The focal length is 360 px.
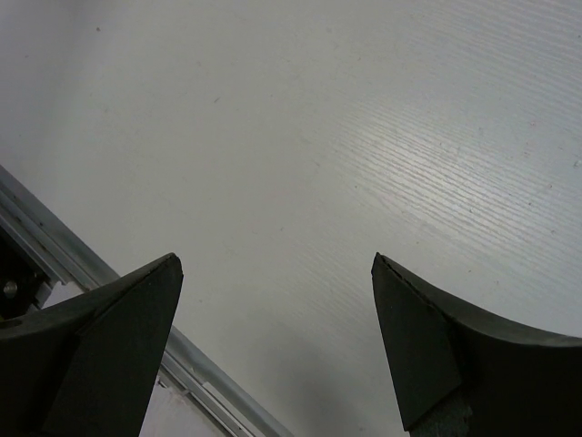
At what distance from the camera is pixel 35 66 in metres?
0.45

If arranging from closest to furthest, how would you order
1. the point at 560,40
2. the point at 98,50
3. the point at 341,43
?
the point at 560,40 < the point at 341,43 < the point at 98,50

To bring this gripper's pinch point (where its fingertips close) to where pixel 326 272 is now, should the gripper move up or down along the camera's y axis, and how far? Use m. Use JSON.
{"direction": "down", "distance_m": 0.023}

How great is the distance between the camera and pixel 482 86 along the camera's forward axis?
0.27 m

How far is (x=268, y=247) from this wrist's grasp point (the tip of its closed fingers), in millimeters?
161

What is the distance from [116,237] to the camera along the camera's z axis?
370 millimetres

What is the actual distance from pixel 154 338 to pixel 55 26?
1.626 feet

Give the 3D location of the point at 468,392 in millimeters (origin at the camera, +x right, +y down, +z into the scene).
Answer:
(35, 34, 70)

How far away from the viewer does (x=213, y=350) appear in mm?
317

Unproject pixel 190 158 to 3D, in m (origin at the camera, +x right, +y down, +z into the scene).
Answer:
(-0.099, -0.064, 0.348)

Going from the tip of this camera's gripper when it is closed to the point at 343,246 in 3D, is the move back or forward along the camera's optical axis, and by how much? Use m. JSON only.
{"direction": "forward", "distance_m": 0.138}

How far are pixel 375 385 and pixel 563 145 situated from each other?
218mm

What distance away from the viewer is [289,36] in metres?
0.33

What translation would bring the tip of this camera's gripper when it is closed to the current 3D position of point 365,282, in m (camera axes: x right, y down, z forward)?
(0.064, 0.029, 0.129)

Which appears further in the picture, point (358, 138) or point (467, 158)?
point (358, 138)

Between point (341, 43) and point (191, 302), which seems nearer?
point (341, 43)

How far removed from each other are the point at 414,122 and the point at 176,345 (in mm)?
285

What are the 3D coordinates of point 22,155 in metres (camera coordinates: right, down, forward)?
(-0.334, -0.085, 0.436)

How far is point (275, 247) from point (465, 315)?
0.23 m

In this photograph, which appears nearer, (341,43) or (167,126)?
(341,43)

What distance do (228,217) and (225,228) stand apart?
1.0 centimetres

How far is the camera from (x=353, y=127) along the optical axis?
0.971 ft

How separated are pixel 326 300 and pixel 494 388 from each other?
0.750 ft

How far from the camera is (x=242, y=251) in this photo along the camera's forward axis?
12.52 inches

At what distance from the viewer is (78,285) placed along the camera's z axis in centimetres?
37.7

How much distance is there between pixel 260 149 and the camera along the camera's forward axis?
0.32 m

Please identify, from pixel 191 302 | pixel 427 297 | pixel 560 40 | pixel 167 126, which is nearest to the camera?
pixel 427 297
